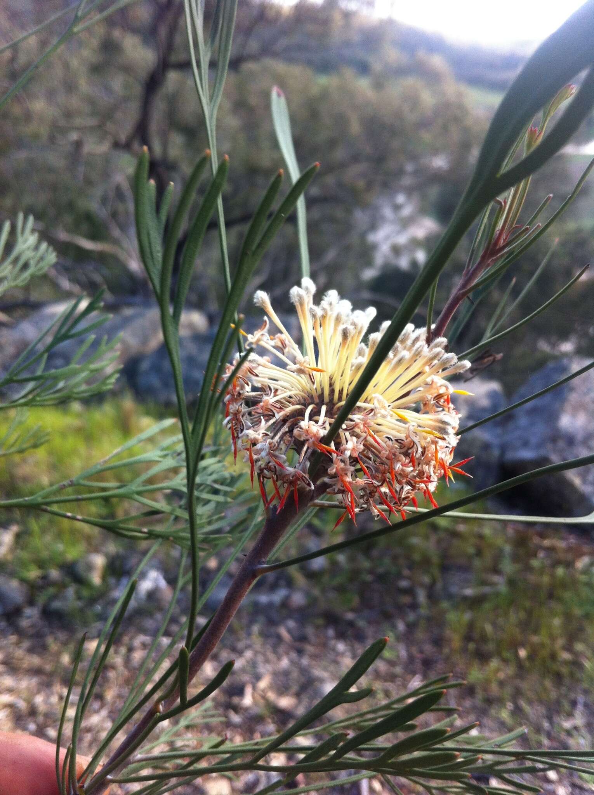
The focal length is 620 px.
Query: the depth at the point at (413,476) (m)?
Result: 0.125
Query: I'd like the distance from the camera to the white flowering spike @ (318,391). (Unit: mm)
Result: 129
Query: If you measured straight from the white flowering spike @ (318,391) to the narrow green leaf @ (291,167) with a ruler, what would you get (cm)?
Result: 5.2
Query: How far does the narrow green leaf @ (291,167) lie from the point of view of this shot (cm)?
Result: 13.9
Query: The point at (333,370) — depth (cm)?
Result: 13.0
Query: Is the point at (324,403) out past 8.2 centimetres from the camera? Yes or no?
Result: yes
